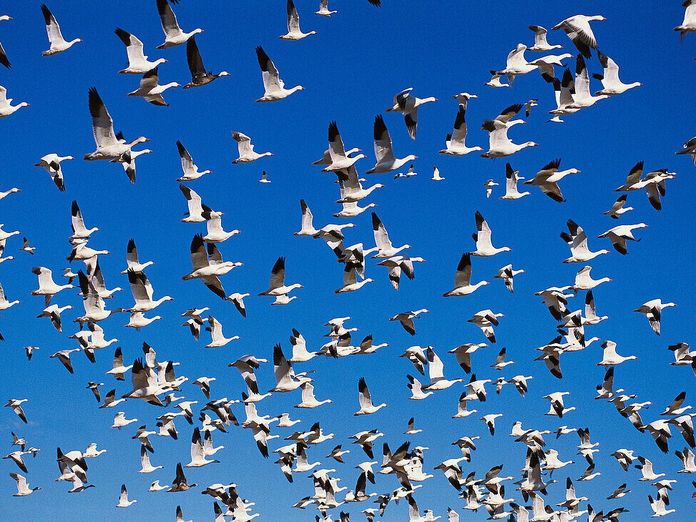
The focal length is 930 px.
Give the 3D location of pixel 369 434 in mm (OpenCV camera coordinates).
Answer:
(704, 5691, 30522)

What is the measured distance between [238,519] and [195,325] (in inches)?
322

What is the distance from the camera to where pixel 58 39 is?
75.6 feet

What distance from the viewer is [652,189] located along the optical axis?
26.8 metres

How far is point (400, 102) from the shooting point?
79.2ft

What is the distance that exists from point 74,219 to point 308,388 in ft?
31.6

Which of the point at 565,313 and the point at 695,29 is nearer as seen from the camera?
the point at 695,29

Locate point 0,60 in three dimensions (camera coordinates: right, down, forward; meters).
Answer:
(-8.31, -4.80, 22.17)

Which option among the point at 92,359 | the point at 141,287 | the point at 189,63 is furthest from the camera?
the point at 92,359

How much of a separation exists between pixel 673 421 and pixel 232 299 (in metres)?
14.5

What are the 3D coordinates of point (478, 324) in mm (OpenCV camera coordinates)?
(4259, 2083, 30298)

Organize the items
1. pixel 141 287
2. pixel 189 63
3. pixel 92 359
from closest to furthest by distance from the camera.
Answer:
1. pixel 189 63
2. pixel 141 287
3. pixel 92 359

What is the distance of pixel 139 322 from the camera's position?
28.7 meters

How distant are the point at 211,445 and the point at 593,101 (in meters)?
18.3

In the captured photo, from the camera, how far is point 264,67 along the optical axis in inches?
985

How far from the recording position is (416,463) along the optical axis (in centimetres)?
3439

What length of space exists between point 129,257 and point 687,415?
18268mm

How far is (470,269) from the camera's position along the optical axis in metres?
26.7

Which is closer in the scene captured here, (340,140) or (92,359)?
(340,140)

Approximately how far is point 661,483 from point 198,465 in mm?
17519

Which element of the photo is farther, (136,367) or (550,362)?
(550,362)

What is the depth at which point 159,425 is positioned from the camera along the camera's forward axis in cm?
3361

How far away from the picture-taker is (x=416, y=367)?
31.2 m
